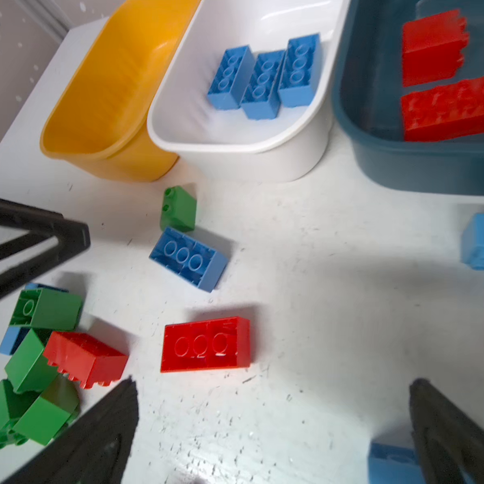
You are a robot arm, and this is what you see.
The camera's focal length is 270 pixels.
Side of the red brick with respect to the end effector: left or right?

left

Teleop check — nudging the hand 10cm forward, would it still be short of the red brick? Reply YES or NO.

NO

